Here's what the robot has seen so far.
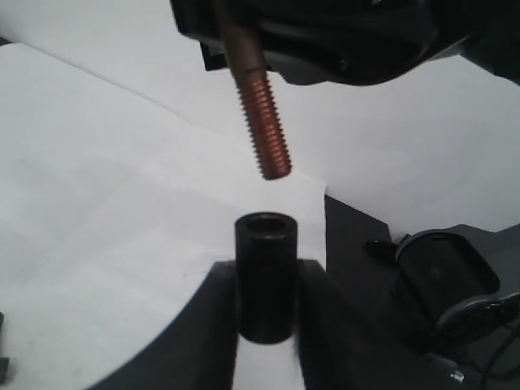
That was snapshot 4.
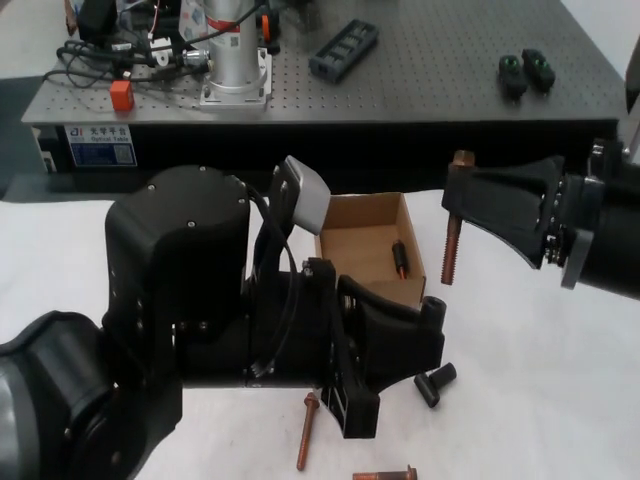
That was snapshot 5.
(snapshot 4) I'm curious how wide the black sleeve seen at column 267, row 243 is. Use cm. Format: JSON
{"value_cm": 1.6}
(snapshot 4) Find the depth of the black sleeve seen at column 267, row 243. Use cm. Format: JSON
{"value_cm": 10.0}
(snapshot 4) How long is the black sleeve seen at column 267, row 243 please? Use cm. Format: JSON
{"value_cm": 3.5}
